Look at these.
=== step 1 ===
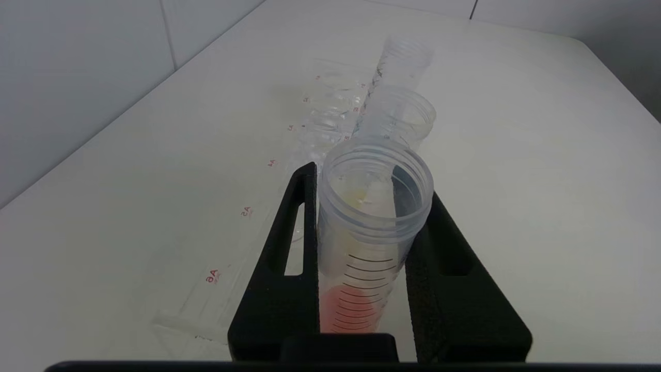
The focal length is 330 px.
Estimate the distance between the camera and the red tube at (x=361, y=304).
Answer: ~0.115 meters.
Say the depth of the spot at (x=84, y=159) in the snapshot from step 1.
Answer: ~0.282 meters.
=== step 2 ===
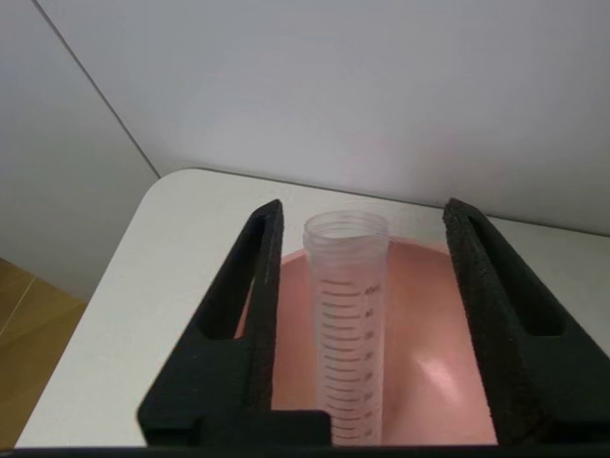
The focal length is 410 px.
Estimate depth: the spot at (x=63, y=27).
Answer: ~0.206 meters.
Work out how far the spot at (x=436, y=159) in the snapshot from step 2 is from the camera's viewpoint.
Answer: ~0.218 meters.
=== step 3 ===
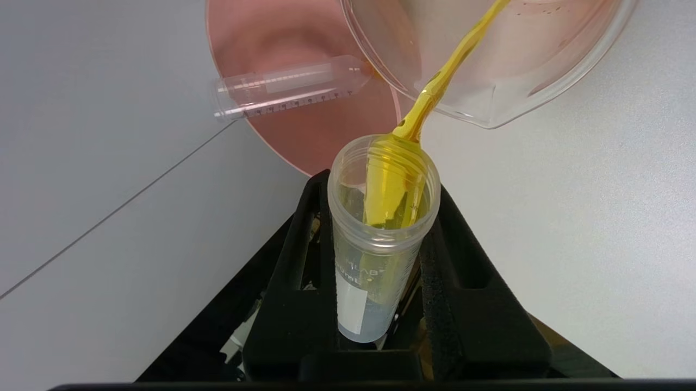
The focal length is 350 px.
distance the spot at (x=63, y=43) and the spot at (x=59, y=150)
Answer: ~0.085 meters.
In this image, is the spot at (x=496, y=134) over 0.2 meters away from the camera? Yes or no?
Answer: Yes.
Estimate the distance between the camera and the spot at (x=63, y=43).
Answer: ~0.223 meters.
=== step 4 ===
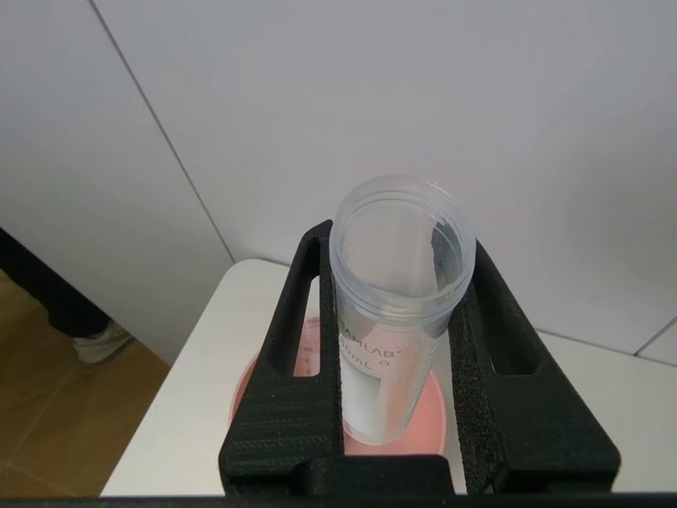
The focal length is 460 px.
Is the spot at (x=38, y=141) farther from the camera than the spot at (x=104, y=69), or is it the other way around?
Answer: The spot at (x=38, y=141).
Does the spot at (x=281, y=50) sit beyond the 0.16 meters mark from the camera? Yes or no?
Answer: Yes.
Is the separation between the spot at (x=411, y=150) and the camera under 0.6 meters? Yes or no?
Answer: Yes.
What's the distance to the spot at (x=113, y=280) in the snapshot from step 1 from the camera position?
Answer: ~0.211 meters.
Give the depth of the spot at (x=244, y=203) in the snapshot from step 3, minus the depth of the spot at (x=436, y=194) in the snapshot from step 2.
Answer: 0.345 meters.
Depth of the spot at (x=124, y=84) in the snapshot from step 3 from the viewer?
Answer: ~0.276 meters.
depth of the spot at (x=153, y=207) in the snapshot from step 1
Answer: ~0.254 meters.
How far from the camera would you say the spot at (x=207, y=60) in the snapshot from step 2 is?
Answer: ~0.200 meters.
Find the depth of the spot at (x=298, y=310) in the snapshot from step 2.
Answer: ~0.189 meters.
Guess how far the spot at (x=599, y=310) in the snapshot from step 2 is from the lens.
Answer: ~0.216 meters.
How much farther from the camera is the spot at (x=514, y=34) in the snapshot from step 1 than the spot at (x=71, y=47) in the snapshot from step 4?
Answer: 0.301 meters.
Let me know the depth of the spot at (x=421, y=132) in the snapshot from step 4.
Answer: ~0.268 meters.
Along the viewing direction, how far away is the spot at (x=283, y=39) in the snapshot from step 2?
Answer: ~0.178 meters.
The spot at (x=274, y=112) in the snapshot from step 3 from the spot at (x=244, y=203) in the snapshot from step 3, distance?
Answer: ~0.341 meters.
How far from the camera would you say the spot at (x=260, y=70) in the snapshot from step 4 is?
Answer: ~0.273 meters.
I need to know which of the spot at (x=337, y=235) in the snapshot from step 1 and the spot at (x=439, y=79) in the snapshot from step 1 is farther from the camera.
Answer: The spot at (x=439, y=79) in the snapshot from step 1.
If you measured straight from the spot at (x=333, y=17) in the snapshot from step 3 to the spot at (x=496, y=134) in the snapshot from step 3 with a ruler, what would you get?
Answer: ~0.140 meters.
